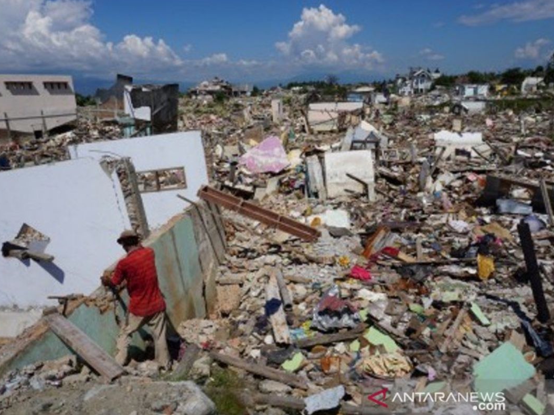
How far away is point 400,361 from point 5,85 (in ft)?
110

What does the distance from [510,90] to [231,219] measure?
54627 millimetres

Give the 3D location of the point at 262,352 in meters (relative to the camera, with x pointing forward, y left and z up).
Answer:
(5.90, 0.21, -2.01)

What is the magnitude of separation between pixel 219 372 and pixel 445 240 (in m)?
6.23

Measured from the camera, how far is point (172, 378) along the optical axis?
13.9 feet

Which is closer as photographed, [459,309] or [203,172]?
[459,309]

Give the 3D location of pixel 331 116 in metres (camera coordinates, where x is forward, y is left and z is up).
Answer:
(26.83, -3.44, 5.76)

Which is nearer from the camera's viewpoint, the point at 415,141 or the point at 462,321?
the point at 462,321

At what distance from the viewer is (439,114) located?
31707 millimetres

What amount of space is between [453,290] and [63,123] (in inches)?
1232

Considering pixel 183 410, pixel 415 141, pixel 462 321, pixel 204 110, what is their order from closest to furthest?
pixel 183 410 < pixel 462 321 < pixel 415 141 < pixel 204 110

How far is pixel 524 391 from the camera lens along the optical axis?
15.3 feet

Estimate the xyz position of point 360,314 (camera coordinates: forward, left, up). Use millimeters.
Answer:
(6491, -1268, -1620)

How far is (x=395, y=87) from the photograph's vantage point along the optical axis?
70772 mm

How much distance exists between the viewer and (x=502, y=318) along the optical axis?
625 centimetres

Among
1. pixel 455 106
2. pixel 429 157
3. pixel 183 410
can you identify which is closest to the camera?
pixel 183 410

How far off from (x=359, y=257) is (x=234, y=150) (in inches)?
440

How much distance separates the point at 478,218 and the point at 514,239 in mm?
1489

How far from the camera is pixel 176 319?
657 cm

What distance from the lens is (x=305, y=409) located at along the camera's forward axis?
450cm

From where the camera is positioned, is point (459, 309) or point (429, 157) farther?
point (429, 157)

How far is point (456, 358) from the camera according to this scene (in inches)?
214

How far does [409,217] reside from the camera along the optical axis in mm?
10904
